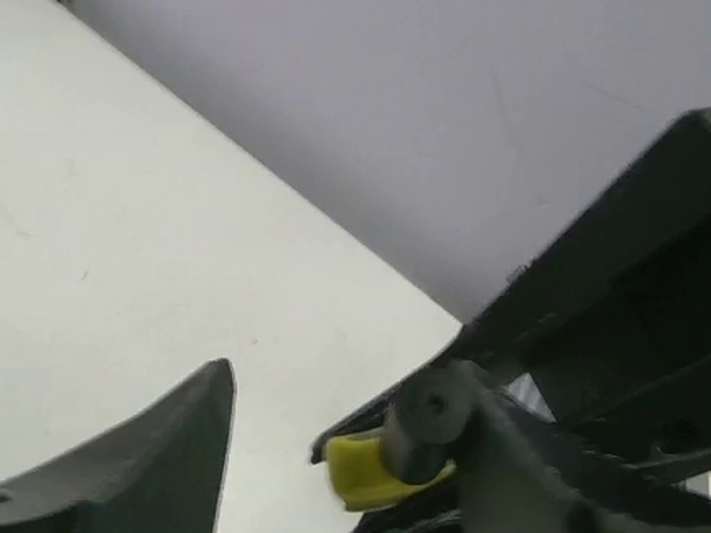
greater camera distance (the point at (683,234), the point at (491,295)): the point at (491,295)
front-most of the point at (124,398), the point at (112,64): the point at (124,398)
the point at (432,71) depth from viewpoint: 0.71 m
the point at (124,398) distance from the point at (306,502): 0.19 m
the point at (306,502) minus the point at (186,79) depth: -0.29 m
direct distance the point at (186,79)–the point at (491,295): 0.49 m
